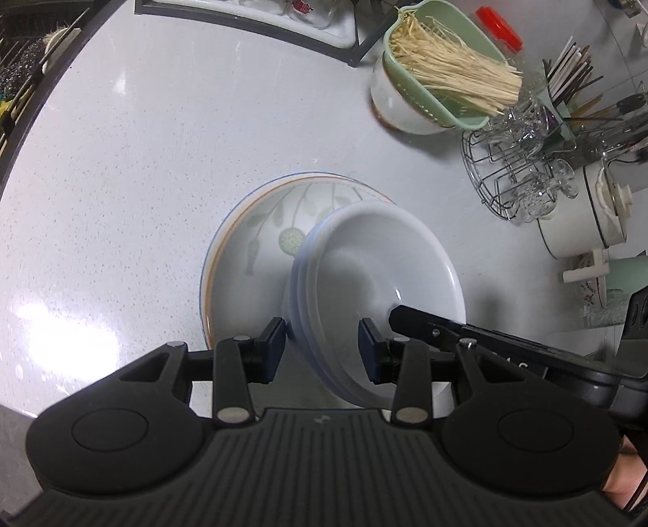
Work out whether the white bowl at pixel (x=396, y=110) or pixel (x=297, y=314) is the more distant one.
The white bowl at pixel (x=396, y=110)

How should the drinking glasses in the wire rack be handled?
They should be gripped gently and lifted clear of the wires, as glass may break.

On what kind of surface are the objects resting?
They are resting on a glossy, white, finely speckled countertop.

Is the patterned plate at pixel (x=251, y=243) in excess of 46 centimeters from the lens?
No

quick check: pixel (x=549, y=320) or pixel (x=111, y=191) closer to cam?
Pixel (x=111, y=191)

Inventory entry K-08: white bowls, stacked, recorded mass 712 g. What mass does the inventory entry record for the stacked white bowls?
The recorded mass is 712 g.

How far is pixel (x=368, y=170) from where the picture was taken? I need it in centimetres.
30 centimeters

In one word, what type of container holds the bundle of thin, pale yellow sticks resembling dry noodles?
Basket

